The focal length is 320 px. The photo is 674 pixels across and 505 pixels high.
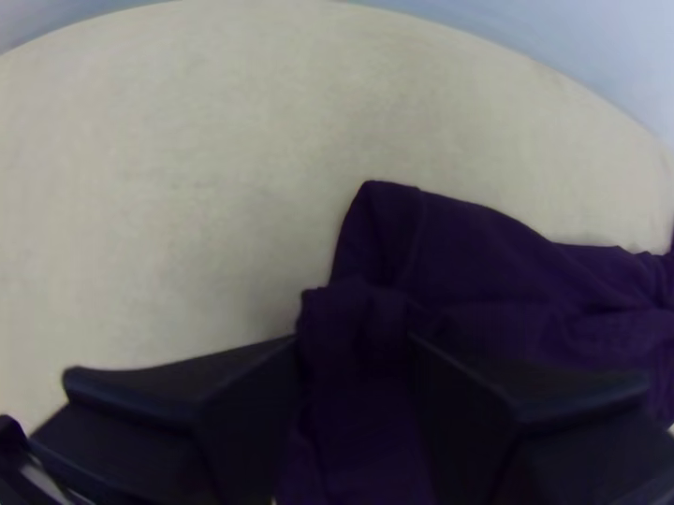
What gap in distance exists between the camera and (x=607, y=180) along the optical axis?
22.4 cm

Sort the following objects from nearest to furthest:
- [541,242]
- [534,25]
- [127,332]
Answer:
[127,332] < [541,242] < [534,25]

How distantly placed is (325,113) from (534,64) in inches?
8.59

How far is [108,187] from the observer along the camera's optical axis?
0.139 m

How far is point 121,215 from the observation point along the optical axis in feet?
0.457

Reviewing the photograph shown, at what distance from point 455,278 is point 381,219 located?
46mm

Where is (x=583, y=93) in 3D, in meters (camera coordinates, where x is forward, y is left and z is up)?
(0.237, -0.259, 0.172)

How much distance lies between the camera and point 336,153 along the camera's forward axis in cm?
16.7

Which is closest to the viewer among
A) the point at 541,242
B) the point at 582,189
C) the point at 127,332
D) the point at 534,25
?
the point at 127,332

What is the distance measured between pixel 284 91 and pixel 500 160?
0.476ft

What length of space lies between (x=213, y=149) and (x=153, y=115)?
0.151 feet

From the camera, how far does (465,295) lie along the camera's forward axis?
0.149m

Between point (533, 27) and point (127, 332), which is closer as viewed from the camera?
point (127, 332)

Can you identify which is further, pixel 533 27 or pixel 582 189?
pixel 533 27

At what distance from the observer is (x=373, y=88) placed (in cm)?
17.8

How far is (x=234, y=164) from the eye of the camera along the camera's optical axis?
6.11 inches

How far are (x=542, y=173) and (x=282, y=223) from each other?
0.189 metres

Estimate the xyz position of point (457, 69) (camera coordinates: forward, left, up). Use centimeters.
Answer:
(19.6, -8.5, 13.4)

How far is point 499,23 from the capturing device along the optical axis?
0.292 metres

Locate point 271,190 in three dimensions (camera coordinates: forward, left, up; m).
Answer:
(0.157, 0.033, 0.031)

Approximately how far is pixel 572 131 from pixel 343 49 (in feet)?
0.697

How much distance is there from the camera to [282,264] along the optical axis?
6.06 inches
